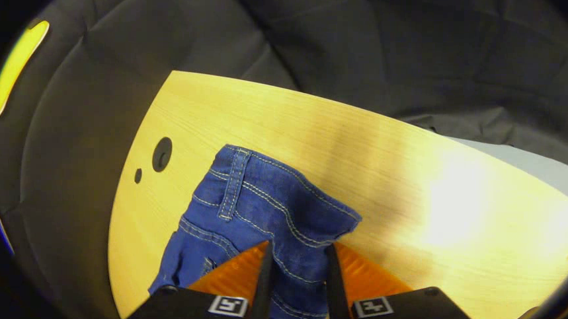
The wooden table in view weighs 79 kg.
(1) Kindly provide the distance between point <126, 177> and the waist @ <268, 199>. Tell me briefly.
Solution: Around 32.0 cm.
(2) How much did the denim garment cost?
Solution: The photo doesn't show a price, so I can't tell.
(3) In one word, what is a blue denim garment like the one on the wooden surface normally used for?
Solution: Wearing
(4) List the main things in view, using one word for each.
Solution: Jeans, table, fabric, gripper
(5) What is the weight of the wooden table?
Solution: 79 kg
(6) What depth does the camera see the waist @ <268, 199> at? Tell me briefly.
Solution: About 15.1 cm from the camera.
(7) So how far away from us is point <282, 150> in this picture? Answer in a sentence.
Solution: The depth is 17.3 cm.
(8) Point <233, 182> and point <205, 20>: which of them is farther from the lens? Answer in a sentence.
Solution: Point <205, 20> is further.
